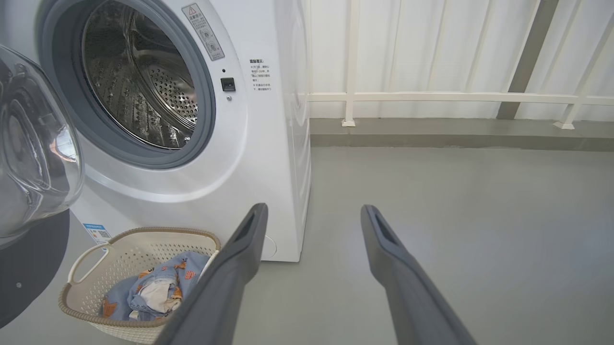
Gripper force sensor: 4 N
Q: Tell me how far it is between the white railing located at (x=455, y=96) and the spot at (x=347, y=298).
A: 103.4 centimetres
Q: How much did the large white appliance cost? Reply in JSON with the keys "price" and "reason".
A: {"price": null, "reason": "The photo doesn't show what it cost."}
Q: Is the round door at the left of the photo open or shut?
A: Open
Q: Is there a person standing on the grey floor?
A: No, nobody is there.
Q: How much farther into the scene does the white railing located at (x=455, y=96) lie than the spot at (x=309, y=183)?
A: The white railing located at (x=455, y=96) is 29.4 centimetres farther back.
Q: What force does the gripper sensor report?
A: 4 N
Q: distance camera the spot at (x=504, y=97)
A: Looks like 106.1 centimetres.
